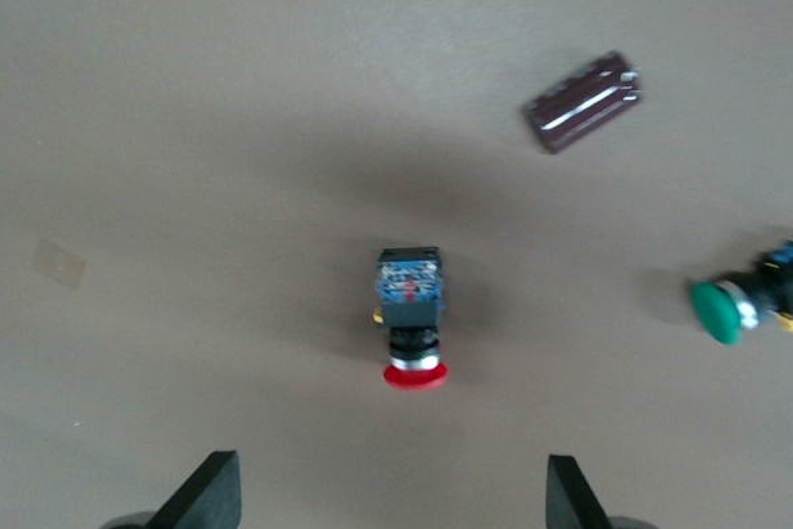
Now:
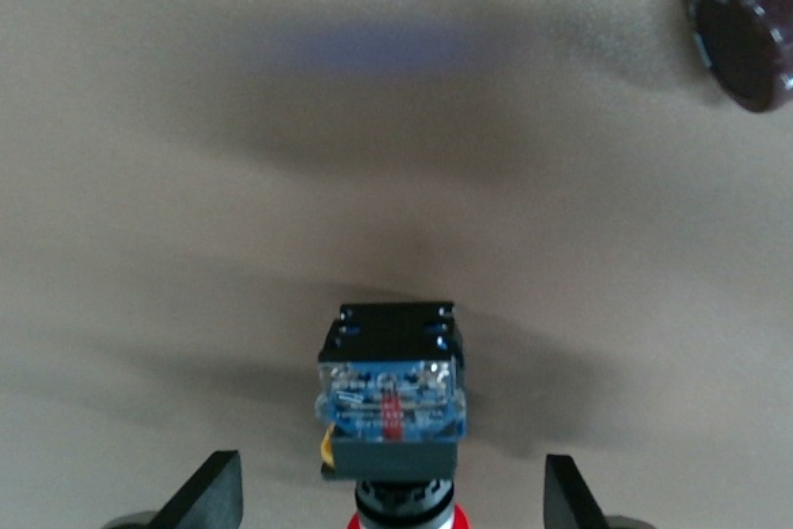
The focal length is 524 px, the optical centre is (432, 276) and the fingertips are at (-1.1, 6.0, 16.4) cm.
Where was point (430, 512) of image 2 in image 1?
[427, 346]
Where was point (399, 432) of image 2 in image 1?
[413, 297]
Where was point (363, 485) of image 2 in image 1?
[394, 332]
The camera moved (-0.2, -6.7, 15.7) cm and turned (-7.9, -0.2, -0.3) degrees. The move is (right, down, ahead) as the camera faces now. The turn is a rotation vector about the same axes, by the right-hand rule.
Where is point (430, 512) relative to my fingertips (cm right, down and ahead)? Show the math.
Same point in image 1: (427, 346)
Lens distortion: small
With the camera's turn undone = (427, 346) rotated by (7.9, 0.2, 0.3) degrees = (429, 273)
Disparity in y = 273 - 512 = -239 px
Pixels from centre = 273 - 276 = -3 px
Depth = (focal length * move down - pixels from centre * move ahead) / disparity = (524 * (-6.7) - (-3) * 15.7) / (-239) = (-3510.8 - (-47.1)) / (-239) = -3463.7 / (-239) = 14.5 cm
Right of the camera = (x - centre x) * depth / focal length = (430 - 432) * 14.5 / 524 = -0.1 cm
Down from the camera = (y - centre y) * depth / focal length = (512 - 276) * 14.5 / 524 = 6.5 cm
Offset = (right, down, depth) - fingertips = (-0.1, 6.5, 14.5) - (-1.1, 6.0, 16.4) = (1.0, 0.5, -1.9) cm
Between the fingers? yes
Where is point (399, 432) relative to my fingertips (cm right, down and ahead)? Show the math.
Same point in image 1: (413, 297)
Lens distortion: small
With the camera's turn undone = (413, 297) rotated by (7.9, 0.2, 0.3) degrees = (415, 224)
Disparity in y = 224 - 432 = -208 px
Pixels from centre = 224 - 276 = -52 px
Depth = (focal length * move down - pixels from centre * move ahead) / disparity = (524 * (-6.7) - (-52) * 15.7) / (-208) = (-3510.8 - (-816.4)) / (-208) = -2694.4 / (-208) = 13.0 cm
Right of the camera = (x - centre x) * depth / focal length = (399 - 432) * 13.0 / 524 = -0.8 cm
Down from the camera = (y - centre y) * depth / focal length = (432 - 276) * 13.0 / 524 = 3.9 cm
Offset = (right, down, depth) - fingertips = (-0.8, 3.9, 13.0) - (-1.1, 6.0, 16.4) = (0.3, -2.1, -3.4) cm
Between the fingers? no
